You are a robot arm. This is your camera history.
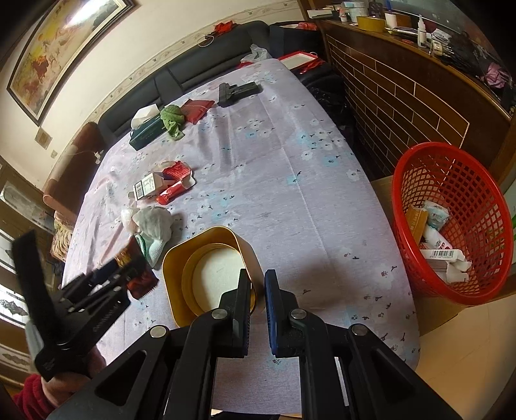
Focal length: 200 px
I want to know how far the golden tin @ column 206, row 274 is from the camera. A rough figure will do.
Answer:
roughly 139 mm
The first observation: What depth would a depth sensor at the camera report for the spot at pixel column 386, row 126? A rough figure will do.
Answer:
roughly 598 mm
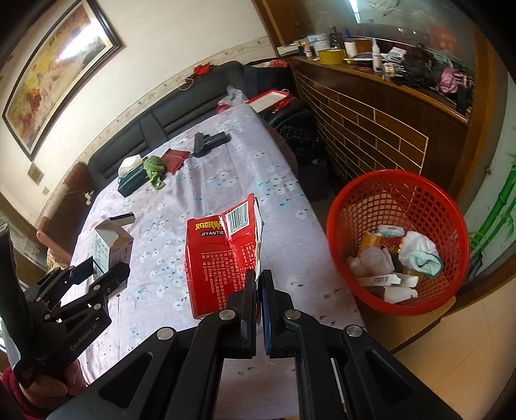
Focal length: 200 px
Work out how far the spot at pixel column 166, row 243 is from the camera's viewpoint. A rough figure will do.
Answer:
roughly 382 mm
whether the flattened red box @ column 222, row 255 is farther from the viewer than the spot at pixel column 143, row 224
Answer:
no
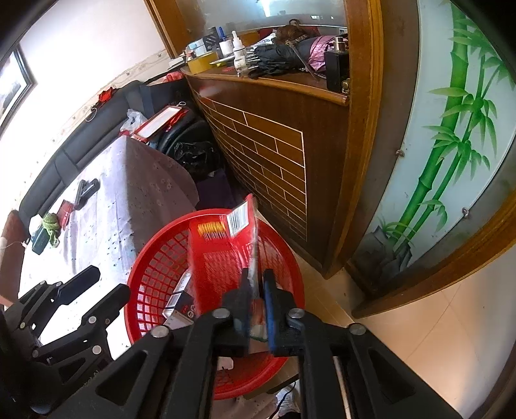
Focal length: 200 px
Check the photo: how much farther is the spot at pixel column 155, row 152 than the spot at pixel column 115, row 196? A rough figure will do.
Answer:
roughly 360 mm
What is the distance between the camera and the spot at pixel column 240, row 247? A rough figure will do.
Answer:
roughly 135 mm
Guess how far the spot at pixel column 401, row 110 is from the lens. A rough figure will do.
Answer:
roughly 219 mm
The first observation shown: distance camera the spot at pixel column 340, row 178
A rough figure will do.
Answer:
roughly 238 mm
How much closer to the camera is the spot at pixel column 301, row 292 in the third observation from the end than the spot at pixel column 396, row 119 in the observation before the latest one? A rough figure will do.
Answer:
191 mm
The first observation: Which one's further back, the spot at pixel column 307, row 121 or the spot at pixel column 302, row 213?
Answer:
the spot at pixel column 307, row 121
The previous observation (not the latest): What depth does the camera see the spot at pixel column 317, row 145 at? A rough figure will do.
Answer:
roughly 989 mm
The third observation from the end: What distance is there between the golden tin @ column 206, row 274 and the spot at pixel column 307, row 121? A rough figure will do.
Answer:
roughly 300 mm
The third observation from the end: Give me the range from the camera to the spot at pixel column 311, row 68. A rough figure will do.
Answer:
roughly 788 mm
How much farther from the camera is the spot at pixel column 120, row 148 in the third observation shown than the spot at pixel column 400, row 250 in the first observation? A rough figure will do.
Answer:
348 mm
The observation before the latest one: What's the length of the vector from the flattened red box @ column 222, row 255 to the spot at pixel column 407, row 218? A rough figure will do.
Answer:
roughly 321 mm
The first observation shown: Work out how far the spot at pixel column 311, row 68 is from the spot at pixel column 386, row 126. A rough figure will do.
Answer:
roughly 531 mm
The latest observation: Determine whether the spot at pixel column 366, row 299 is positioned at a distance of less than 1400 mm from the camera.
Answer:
yes
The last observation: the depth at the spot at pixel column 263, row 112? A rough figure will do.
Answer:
roughly 414 mm
